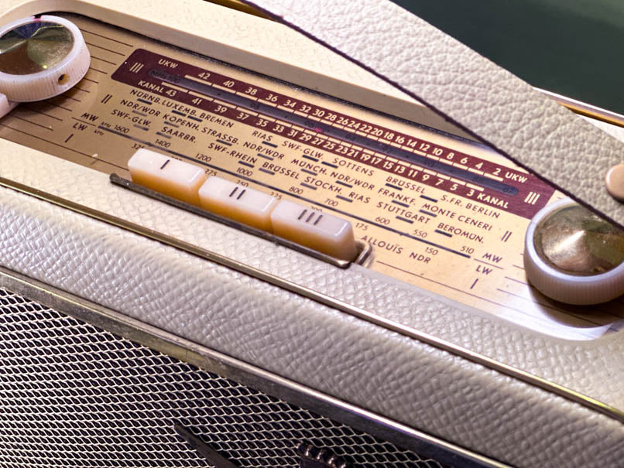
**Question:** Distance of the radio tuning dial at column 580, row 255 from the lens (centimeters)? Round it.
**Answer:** 44

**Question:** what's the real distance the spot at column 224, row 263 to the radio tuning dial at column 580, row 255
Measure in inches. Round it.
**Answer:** 4

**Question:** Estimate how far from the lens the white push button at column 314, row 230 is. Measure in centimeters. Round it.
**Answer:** 44

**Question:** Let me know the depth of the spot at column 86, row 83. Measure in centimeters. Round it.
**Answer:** 51

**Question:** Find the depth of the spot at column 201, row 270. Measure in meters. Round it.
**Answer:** 0.44

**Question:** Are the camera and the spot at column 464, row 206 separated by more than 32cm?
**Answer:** yes

